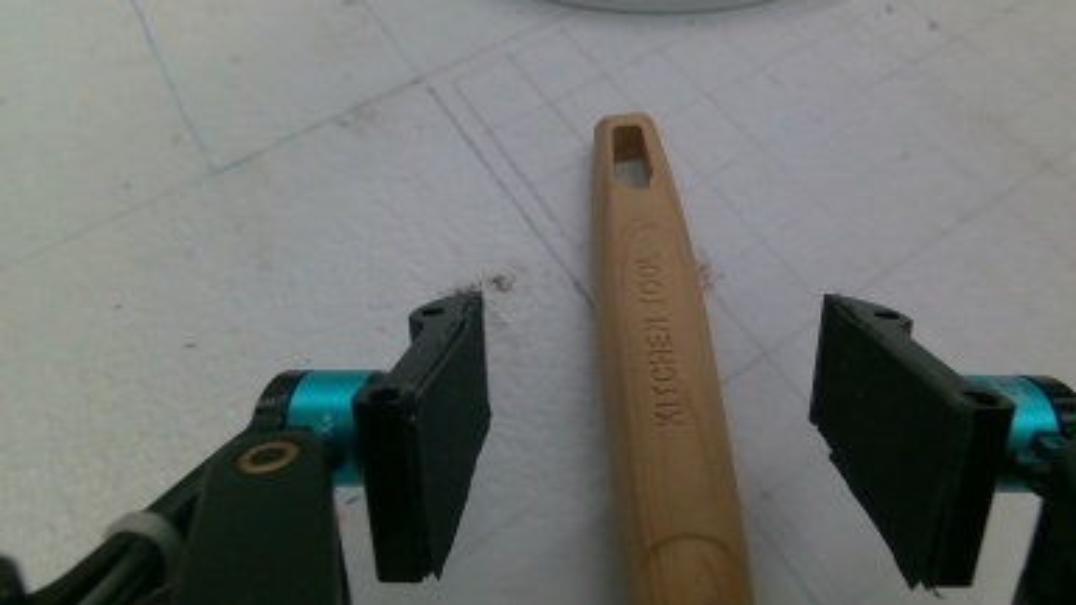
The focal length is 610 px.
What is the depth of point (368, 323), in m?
0.147
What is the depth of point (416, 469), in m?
0.071
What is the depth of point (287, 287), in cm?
15.2
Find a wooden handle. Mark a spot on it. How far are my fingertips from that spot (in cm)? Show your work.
Where the fingertips would meet: at (646, 348), depth: about 11.4 cm
Wooden handle: at (668, 379), depth: about 11.9 cm
Ahead = object depth - fingertip depth = 11.9 - 11.4 = 0.5 cm
Right of the fingertips: about 0.5 cm
Down from the fingertips: about 0.7 cm
Distance = sqrt(ahead^2 + right^2 + down^2) = sqrt(0.5^2 + 0.5^2 + 0.7^2) = 1.0 cm
